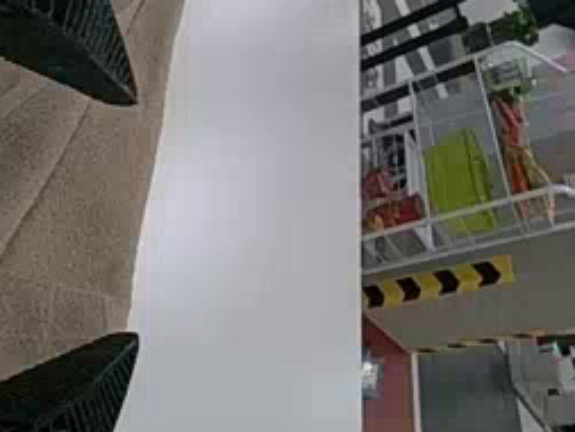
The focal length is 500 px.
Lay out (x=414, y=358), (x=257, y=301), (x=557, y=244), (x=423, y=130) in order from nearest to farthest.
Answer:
(x=257, y=301) < (x=557, y=244) < (x=423, y=130) < (x=414, y=358)

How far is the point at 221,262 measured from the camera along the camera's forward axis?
1.325 ft

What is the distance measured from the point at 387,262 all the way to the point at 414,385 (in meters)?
1.459

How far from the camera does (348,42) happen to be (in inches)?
33.28

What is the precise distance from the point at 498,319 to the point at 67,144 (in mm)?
2618

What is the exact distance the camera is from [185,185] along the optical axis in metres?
0.390

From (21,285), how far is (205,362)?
14.9 cm

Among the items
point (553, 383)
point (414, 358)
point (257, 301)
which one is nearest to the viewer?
point (257, 301)

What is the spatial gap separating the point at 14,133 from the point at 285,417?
298 mm

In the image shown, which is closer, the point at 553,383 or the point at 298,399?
the point at 298,399

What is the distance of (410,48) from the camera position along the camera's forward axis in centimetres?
258.0

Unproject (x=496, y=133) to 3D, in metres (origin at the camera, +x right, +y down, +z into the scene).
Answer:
(0.757, -0.301, 1.727)

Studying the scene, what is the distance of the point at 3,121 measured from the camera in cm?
27.1

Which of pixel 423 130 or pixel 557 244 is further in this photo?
pixel 423 130

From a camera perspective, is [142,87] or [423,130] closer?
[142,87]

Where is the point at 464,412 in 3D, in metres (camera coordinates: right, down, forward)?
(1.421, 1.577, 3.834)

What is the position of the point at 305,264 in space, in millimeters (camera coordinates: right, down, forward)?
(20, 51, 520)

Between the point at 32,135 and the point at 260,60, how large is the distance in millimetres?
318

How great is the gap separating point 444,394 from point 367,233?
227.6cm

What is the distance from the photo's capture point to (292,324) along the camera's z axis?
468 millimetres

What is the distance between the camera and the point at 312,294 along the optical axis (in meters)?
0.517

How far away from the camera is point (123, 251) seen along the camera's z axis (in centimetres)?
30.3

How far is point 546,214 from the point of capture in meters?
1.594
